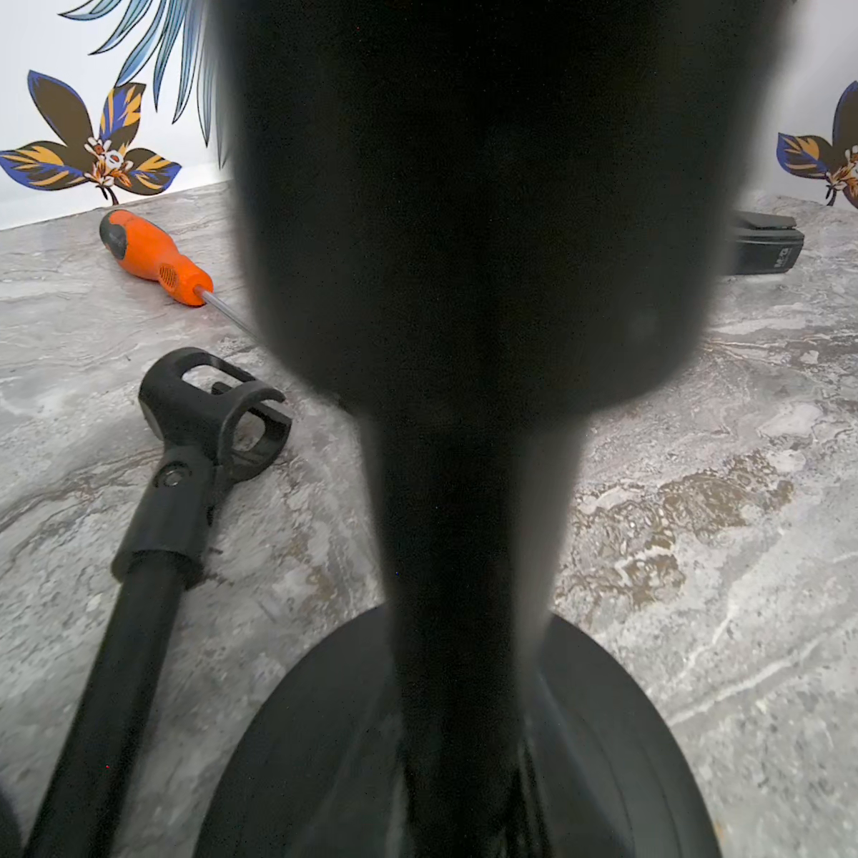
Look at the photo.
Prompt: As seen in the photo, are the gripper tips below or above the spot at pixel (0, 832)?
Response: above

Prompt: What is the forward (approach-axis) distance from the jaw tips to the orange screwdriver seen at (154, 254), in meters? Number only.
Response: 0.233

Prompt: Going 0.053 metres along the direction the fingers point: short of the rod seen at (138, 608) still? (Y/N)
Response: N

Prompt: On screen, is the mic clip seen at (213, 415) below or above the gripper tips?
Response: above

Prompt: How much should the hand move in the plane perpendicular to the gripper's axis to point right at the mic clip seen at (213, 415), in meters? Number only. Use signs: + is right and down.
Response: (-0.089, -0.009)

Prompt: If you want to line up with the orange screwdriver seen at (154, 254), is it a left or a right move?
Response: left

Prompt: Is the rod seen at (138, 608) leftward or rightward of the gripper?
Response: left

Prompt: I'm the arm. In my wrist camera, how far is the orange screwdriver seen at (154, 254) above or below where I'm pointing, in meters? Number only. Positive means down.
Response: -0.033

